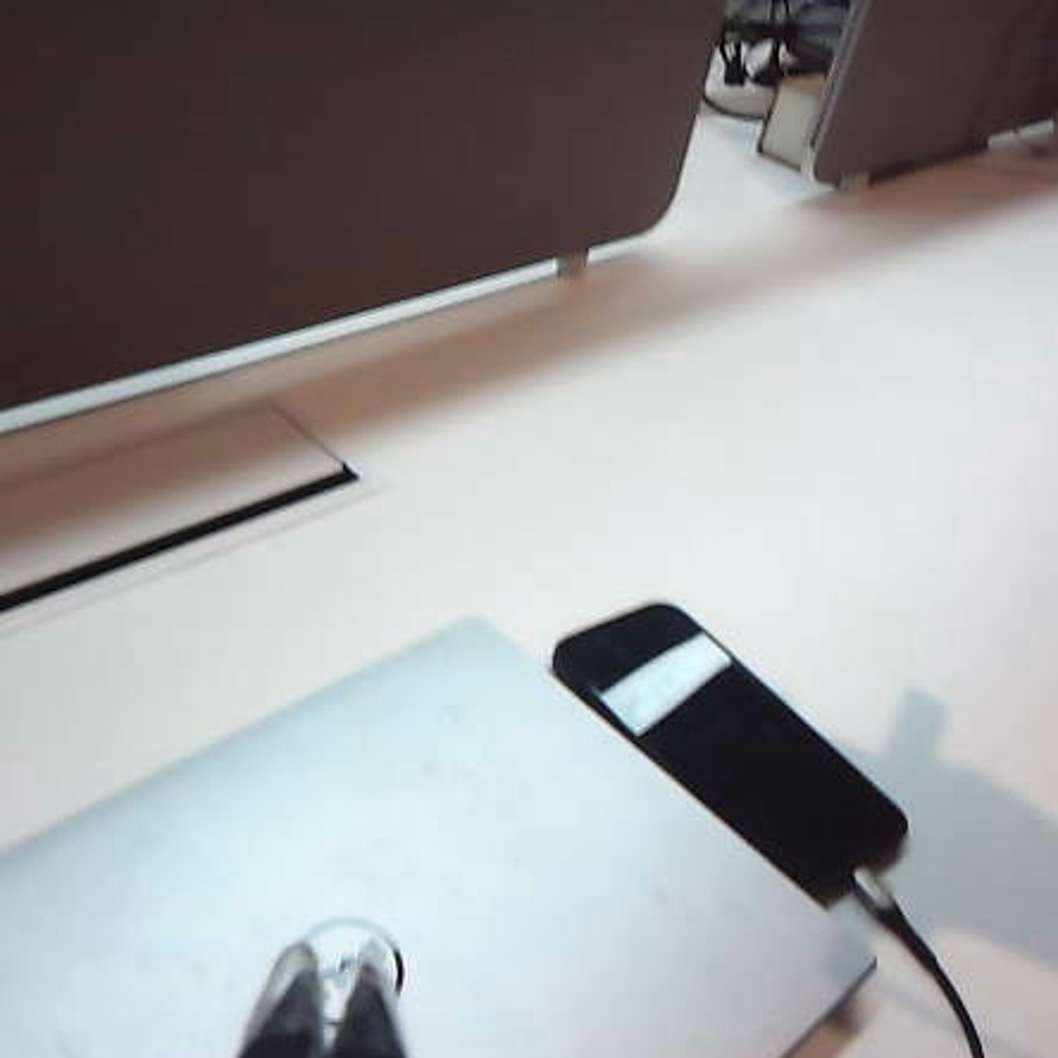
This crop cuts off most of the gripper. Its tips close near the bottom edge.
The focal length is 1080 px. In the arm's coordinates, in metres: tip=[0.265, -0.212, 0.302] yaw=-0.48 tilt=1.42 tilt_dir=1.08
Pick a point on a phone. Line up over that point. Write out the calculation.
Phone: at (730, 742)
Where the gripper would land: below the picture
Gap right in the picture ≈ 0.153 m
Gap up in the picture ≈ 0.288 m
Picture right, in the arm's axes = (cos(yaw), sin(yaw)) = (cos(-0.48), sin(-0.48)) = (0.887, -0.462)
Picture up, in the arm's axes = (-sin(yaw), cos(yaw)) = (0.462, 0.887)
Move = gap right · picture right + gap up · picture up = 0.153 · (0.887, -0.462) + 0.288 · (0.462, 0.887) = (0.269, 0.185) m
Goal = tip + move = (0.265, -0.212) + (0.269, 0.185) = (0.534, -0.027) m
Length of the move = √(0.269² + 0.185²) = 0.326 m
Lined up already (within 0.02 m)? 0.326 ≥ 0.02, so no
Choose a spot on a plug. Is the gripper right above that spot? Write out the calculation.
Plug: at (885, 901)
Where the gripper would land: below the picture
Gap right in the picture ≈ 0.204 m
Gap up in the picture ≈ 0.218 m
Picture right, in the arm's axes = (cos(yaw), sin(yaw)) = (cos(-0.48), sin(-0.48)) = (0.887, -0.462)
Picture up, in the arm's axes = (-sin(yaw), cos(yaw)) = (0.462, 0.887)
Move = gap right · picture right + gap up · picture up = 0.204 · (0.887, -0.462) + 0.218 · (0.462, 0.887) = (0.282, 0.099) m
Goal = tip + move = (0.265, -0.212) + (0.282, 0.099) = (0.547, -0.113) m
Length of the move = √(0.282² + 0.099²) = 0.299 m
Lined up (within 0.02 m)? 0.299 ≥ 0.02, so no
